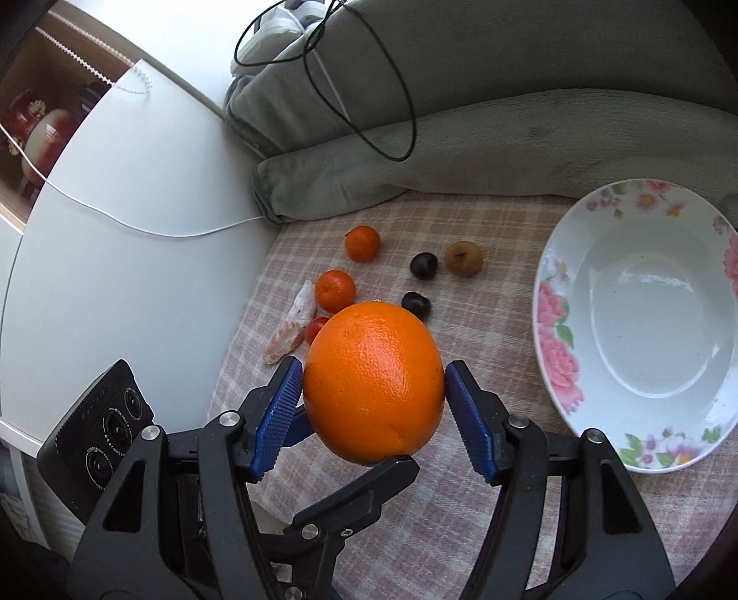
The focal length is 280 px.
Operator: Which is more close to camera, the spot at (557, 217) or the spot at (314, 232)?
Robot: spot at (557, 217)
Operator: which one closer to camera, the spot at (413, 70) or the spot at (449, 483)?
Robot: spot at (449, 483)
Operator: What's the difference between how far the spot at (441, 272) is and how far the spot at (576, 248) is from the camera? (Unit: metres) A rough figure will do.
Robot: 0.09
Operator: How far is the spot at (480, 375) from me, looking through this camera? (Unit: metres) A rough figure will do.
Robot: 0.18
